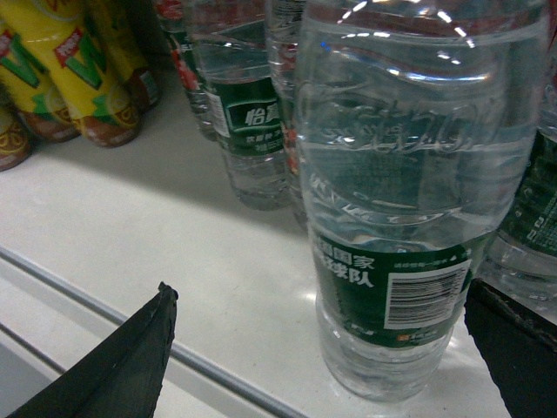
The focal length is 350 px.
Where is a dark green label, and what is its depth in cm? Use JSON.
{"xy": [244, 109], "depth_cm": 21.6}
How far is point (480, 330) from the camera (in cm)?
9.3
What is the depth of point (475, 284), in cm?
9.6
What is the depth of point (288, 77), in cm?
17.5
